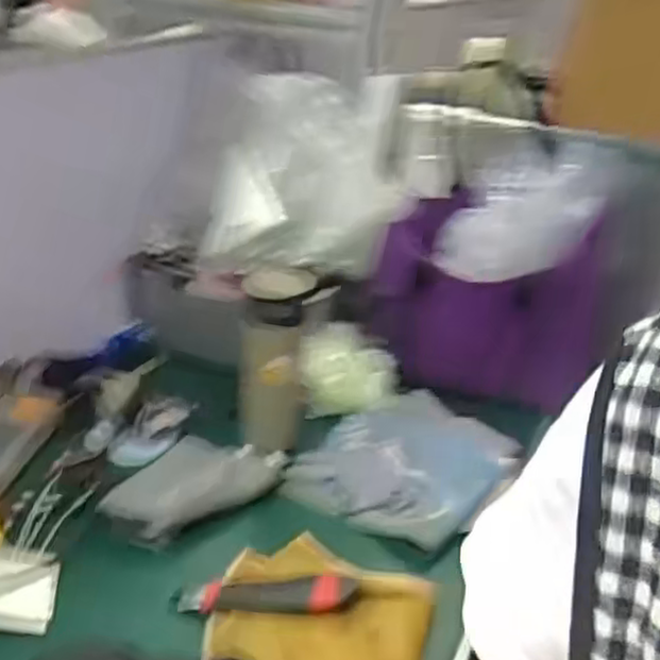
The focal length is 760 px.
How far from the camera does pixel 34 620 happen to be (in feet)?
2.087

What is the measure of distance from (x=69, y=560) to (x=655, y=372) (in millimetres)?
611

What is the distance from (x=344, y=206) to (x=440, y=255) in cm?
13.7

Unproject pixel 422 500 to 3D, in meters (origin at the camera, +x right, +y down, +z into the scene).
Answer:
(0.098, 0.183, 0.814)

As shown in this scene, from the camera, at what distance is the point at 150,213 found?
109.8 cm

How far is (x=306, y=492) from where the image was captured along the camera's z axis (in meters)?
0.821

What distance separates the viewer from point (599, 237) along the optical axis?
37.62 inches

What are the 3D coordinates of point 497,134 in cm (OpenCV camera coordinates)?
(22.0, -25.7, 105.8)

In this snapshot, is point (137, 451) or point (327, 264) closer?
point (137, 451)

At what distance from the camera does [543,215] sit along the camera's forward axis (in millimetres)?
947

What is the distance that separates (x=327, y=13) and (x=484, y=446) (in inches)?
25.16

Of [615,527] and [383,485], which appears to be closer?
[615,527]

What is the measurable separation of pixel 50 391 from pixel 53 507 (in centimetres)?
18.1

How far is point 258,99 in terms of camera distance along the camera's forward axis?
970 mm

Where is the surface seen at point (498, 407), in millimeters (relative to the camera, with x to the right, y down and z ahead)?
(218, 103, 1012)

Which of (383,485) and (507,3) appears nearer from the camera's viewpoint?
(383,485)

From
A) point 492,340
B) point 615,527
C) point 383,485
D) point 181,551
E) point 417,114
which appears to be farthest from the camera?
point 417,114

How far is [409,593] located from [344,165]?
54.5 centimetres

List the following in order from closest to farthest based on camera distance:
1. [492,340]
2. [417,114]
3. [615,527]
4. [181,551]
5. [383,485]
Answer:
1. [615,527]
2. [181,551]
3. [383,485]
4. [492,340]
5. [417,114]

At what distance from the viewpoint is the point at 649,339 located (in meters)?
0.262

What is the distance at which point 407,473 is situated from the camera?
84.8 cm

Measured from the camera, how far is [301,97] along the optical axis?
0.972 m

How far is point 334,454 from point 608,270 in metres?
0.417
